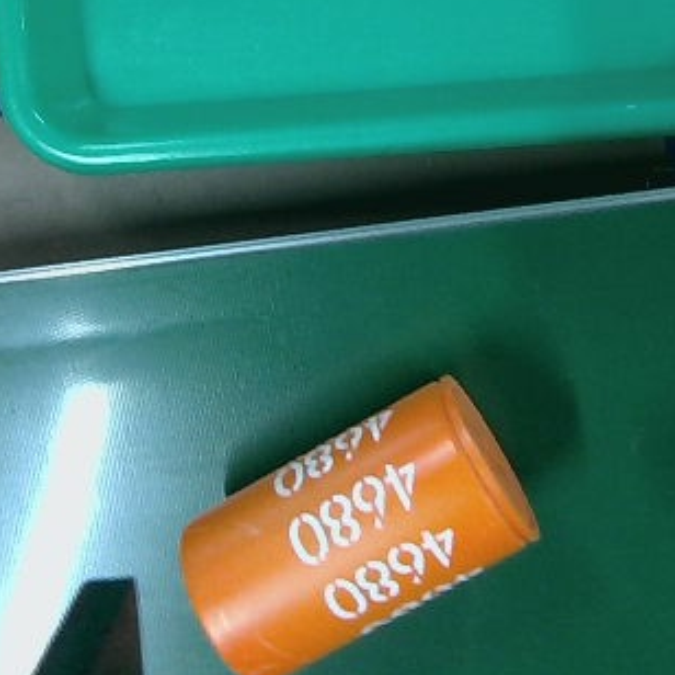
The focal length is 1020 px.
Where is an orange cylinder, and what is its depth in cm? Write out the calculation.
Location: (404, 502)
Endpoints: (306, 455), (395, 616)
Size in pixels = sqrt((395 - 306)**2 + (616 - 455)**2) = 184 px
Physical size ~ 4.5 cm
Distance from the camera = focal length * physical size / size in pixels = 1020 * 4.5 / 184 = 24.9 cm
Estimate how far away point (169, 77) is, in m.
0.336
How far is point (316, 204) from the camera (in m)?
0.340
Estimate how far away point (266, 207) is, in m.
0.341
